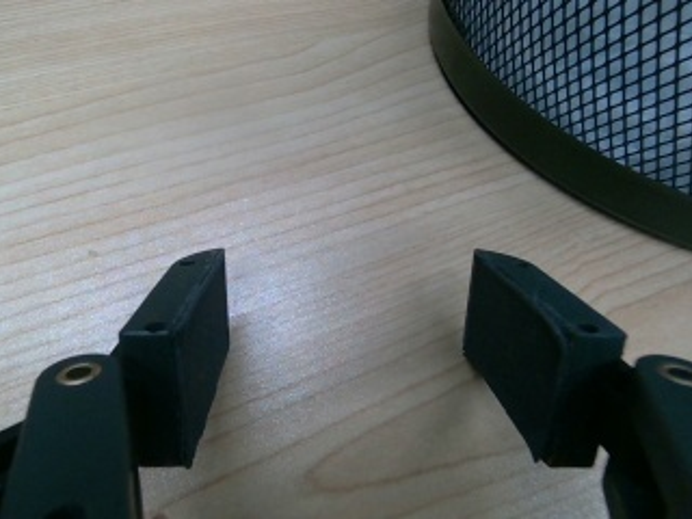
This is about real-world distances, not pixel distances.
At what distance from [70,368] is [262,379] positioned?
54mm

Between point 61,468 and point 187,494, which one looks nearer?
point 61,468

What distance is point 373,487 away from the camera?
0.333 feet

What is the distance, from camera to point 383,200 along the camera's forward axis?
0.140 meters

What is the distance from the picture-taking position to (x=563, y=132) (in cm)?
14.2

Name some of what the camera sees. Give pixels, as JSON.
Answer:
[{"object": "mesh bin", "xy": [623, 98]}]

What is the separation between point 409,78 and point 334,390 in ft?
0.375

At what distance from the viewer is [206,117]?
15.1 centimetres

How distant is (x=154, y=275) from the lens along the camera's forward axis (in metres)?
0.120

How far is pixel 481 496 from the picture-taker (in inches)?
4.07

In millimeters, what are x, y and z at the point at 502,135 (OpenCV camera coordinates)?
(50, -40, 156)

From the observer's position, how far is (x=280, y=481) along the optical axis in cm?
10.0

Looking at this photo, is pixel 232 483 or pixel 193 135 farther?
pixel 193 135

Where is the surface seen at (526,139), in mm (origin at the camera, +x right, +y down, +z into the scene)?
(55, -37, 151)

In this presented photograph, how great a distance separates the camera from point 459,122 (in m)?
0.161

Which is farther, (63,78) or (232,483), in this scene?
(63,78)

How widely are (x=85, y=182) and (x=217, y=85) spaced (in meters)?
0.056

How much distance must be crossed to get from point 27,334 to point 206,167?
0.220 ft
